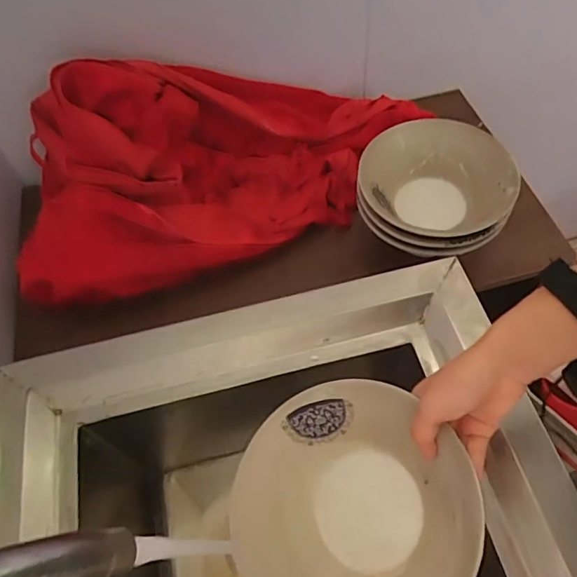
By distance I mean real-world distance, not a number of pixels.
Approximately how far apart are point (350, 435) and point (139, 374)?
0.776 feet

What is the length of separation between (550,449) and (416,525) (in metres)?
0.154

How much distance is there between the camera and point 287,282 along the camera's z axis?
0.722 meters

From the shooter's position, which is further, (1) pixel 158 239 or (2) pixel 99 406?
(1) pixel 158 239

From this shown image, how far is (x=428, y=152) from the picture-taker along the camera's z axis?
69.2 cm

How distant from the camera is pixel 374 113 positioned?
31.92 inches

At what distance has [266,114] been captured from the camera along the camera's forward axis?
30.31 inches

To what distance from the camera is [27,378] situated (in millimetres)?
544

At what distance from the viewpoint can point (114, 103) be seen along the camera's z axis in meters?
0.608

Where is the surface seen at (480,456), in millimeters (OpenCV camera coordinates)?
(148, 129, 381)

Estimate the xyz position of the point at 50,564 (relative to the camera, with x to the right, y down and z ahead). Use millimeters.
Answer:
(-92, 106, 195)

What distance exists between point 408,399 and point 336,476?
102 mm

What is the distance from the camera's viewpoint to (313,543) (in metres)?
0.426

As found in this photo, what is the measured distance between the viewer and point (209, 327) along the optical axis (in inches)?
21.61

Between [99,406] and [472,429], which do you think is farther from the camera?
[99,406]

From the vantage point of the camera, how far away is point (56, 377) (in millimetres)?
536

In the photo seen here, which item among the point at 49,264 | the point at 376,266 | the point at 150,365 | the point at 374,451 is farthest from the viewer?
the point at 376,266

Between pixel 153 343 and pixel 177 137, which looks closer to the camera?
pixel 153 343

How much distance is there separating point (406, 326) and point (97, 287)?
0.396 metres

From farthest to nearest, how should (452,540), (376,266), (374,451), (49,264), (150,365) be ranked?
(376,266) → (49,264) → (150,365) → (374,451) → (452,540)

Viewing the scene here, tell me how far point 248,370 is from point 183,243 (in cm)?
21.2

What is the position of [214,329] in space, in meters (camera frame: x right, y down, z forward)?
(-0.081, 0.045, 0.549)

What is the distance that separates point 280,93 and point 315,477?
600 mm
